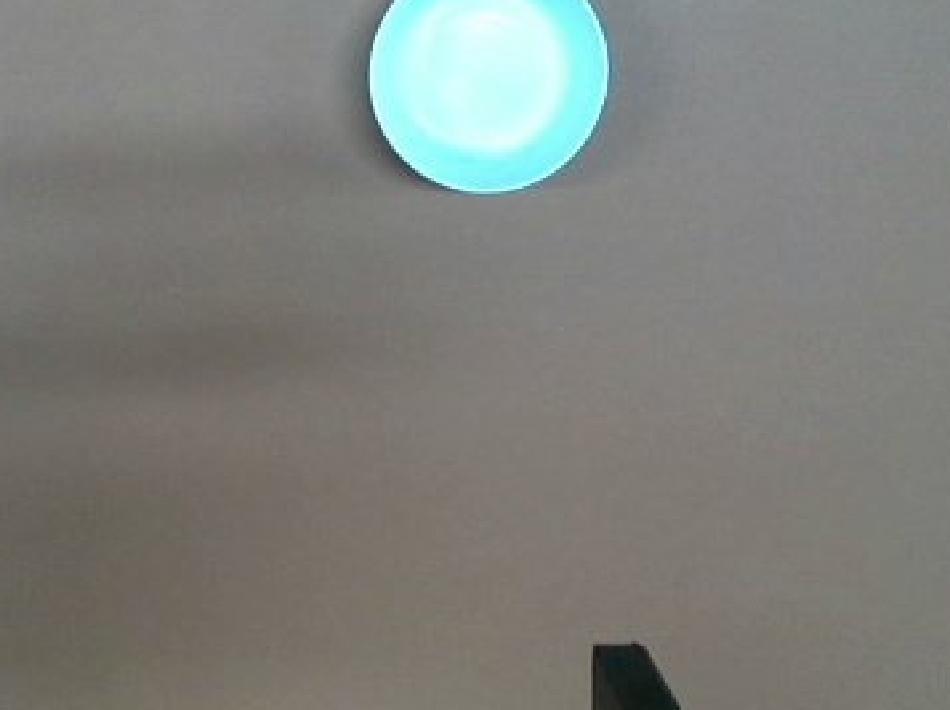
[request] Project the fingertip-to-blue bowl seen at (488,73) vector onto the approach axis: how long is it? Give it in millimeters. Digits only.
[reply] 406
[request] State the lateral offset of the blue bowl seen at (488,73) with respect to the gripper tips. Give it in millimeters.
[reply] right by 85
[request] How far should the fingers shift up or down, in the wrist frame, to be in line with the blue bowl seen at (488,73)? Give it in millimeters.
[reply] up by 129
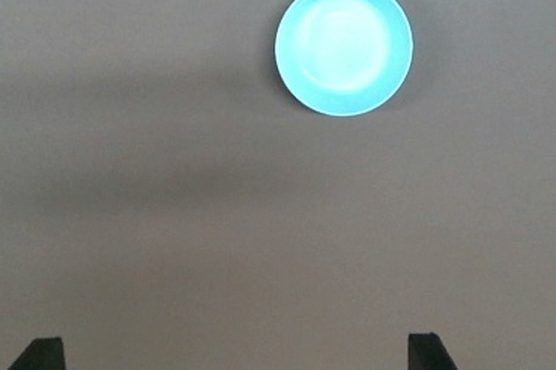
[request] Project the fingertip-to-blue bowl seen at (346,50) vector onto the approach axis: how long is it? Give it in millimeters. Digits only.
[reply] 394
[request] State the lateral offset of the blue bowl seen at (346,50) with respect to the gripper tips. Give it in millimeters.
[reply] right by 81
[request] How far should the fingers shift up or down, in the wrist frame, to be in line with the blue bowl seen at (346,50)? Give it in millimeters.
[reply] up by 92
